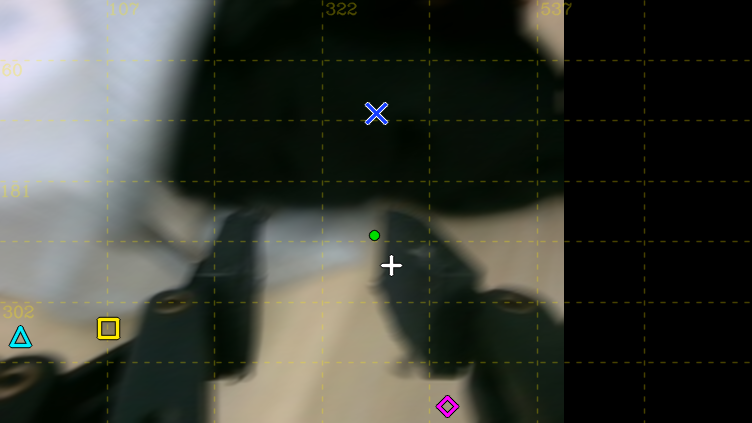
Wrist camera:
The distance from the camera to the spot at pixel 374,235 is 9.6 in.
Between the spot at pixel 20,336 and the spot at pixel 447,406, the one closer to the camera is the spot at pixel 447,406.
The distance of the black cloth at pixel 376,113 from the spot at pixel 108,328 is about 7.8 in.
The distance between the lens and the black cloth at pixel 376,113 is 8.4 in.
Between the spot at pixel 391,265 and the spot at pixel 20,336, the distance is 9.2 in.
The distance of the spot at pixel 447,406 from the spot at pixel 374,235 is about 4.0 in.
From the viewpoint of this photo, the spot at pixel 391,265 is 3.6 in away.
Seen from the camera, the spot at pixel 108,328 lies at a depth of 8.9 in.
